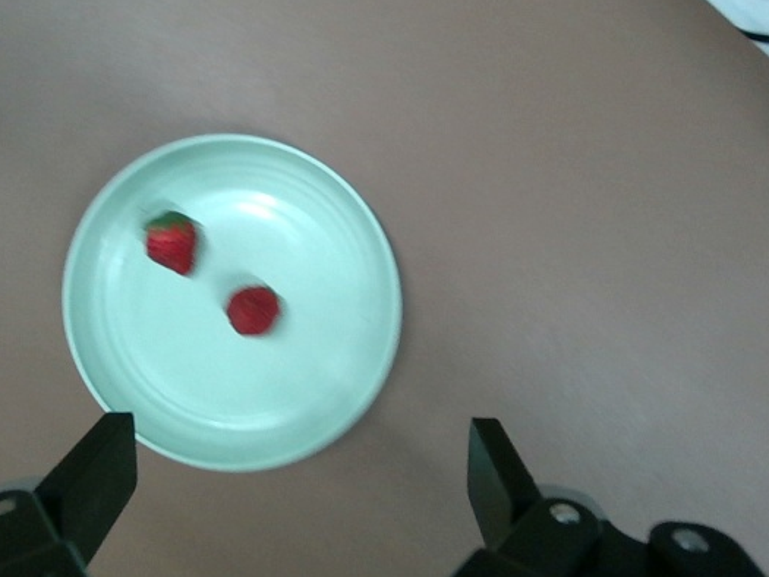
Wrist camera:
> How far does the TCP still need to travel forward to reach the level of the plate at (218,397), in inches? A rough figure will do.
Approx. 7 inches
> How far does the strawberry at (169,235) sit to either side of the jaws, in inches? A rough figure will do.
Left: 3 inches
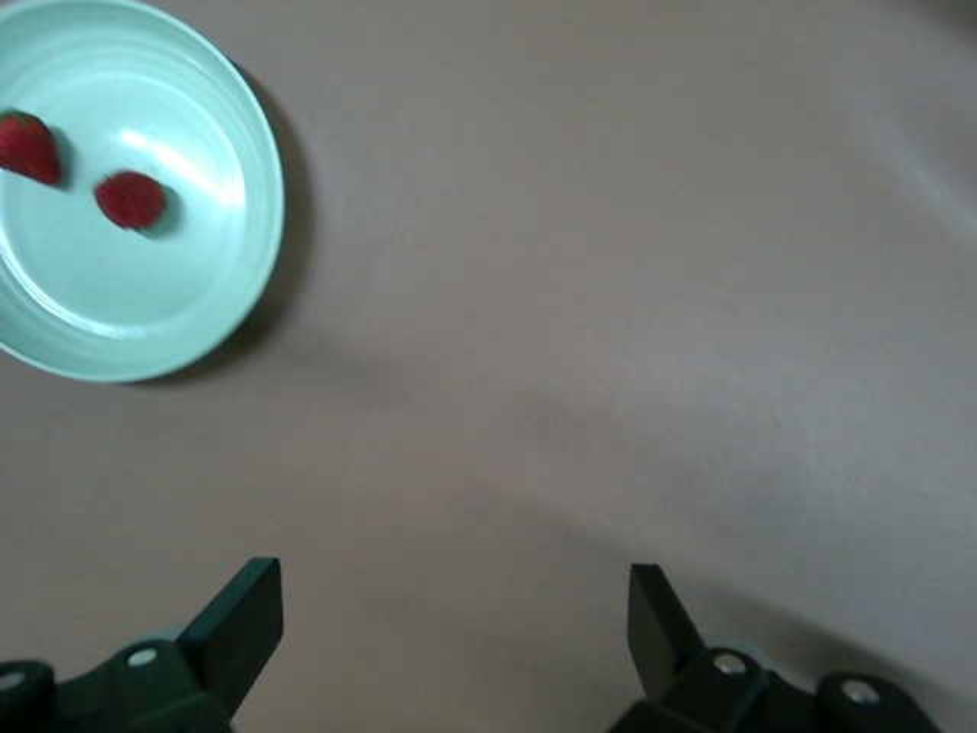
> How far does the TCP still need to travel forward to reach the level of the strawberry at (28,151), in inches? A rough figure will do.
Approx. 6 inches
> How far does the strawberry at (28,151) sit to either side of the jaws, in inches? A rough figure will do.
Left: 9 inches
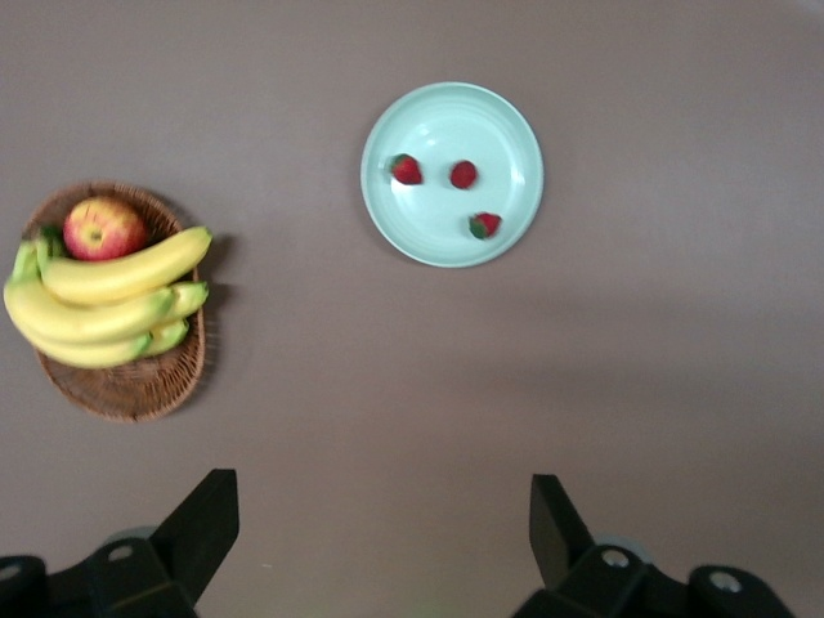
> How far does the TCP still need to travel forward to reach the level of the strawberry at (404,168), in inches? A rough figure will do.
Approx. 16 inches
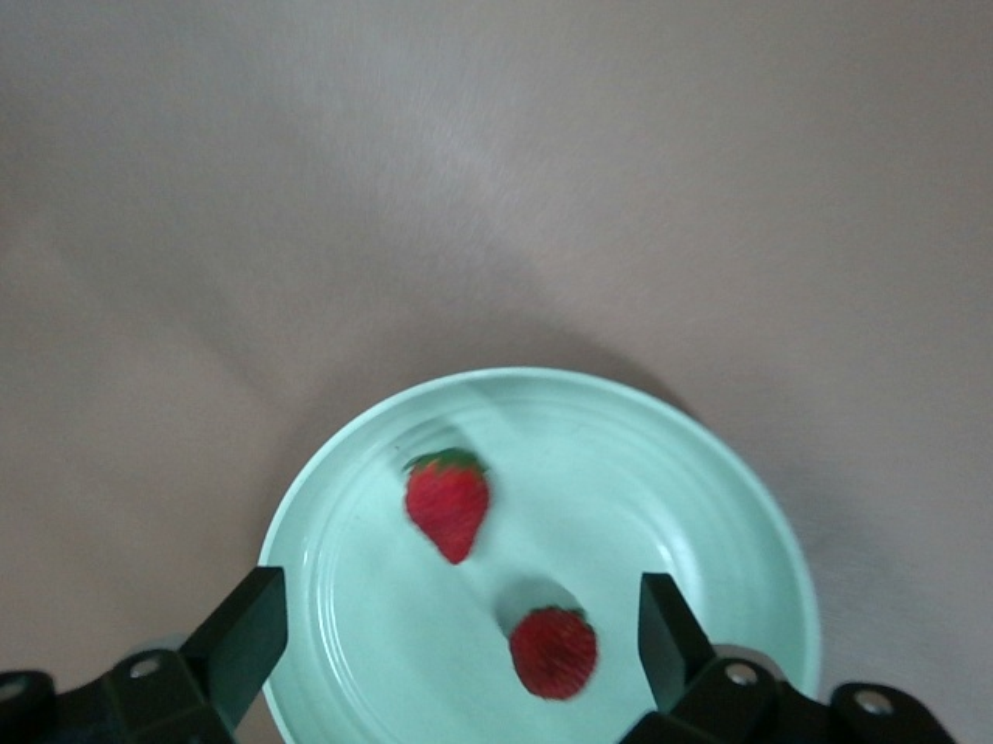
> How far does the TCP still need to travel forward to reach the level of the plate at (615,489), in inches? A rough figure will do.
Approx. 2 inches
